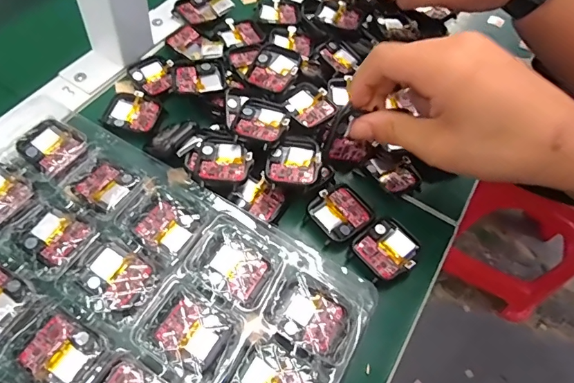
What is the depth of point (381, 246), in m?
0.287
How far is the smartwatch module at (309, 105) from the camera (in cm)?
33.5
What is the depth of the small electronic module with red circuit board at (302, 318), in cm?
25.8
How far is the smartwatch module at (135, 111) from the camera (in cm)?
33.9
